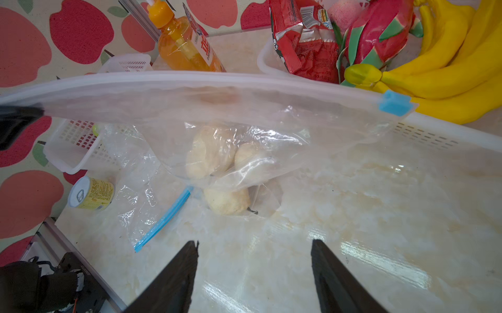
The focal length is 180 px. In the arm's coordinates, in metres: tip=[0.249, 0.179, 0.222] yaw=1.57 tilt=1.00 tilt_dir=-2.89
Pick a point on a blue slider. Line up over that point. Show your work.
Blue slider: at (395, 104)
Spot straight below the gripper: (303, 251)
Gap right in the picture ≈ 0.085 m
Gap up in the picture ≈ 0.068 m
Picture right, in the arm's axes = (cos(yaw), sin(yaw)) = (cos(1.57), sin(1.57)) = (0.001, 1.000)
Picture up, in the arm's axes = (-sin(yaw), cos(yaw)) = (-1.000, 0.001)
Move = gap right × picture right + gap up × picture up = 0.085 × (0.001, 1.000) + 0.068 × (-1.000, 0.001) = (-0.068, 0.085) m
Goal = tip + move = (0.249, 0.179) + (-0.068, 0.085) = (0.181, 0.264) m
Distance to move = √((-0.068)² + 0.085²) = 0.109 m
Already lined up (within 0.02 m)? 0.109 ≥ 0.02, so no
